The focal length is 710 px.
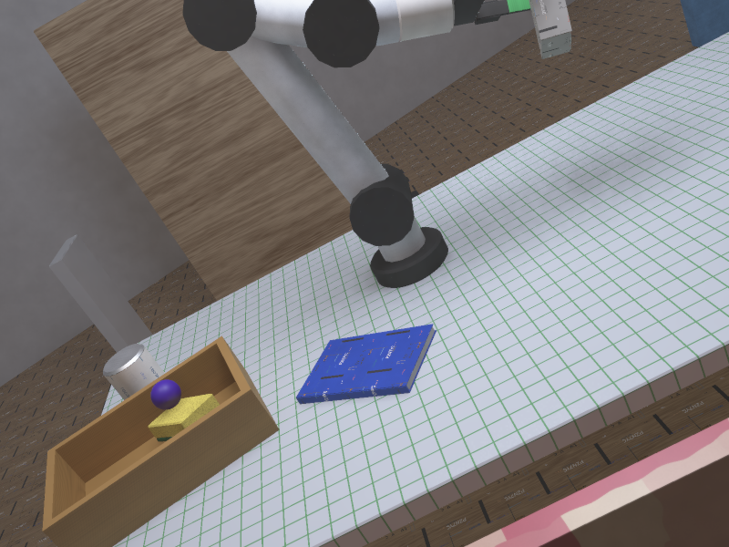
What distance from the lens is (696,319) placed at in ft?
2.473

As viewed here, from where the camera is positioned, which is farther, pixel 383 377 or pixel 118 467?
pixel 118 467

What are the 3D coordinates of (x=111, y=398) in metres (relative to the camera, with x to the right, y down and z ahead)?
(-0.455, 0.226, 1.276)

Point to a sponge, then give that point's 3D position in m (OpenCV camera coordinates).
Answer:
(181, 416), at (-0.248, 0.194, 0.963)

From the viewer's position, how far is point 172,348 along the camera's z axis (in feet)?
4.382

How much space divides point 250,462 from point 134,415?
24.8 cm

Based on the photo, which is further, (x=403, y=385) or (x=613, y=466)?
(x=613, y=466)

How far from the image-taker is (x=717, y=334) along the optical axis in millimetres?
723

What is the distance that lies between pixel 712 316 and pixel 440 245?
45.1 centimetres

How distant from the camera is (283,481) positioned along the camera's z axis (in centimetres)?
85.0

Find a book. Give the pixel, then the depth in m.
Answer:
(368, 366), 0.951 m

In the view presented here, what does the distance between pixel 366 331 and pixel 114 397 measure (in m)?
0.524

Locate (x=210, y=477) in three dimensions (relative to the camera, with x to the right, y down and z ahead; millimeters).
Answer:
(-201, 266, 927)

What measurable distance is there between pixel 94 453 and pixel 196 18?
0.641 meters

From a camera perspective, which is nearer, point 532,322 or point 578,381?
point 578,381

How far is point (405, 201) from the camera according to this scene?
1.053m

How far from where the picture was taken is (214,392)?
1.100m

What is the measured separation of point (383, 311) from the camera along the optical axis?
108.2cm

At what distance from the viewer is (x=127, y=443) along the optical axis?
3.510 feet

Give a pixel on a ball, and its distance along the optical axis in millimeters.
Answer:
(166, 395), 1001 millimeters
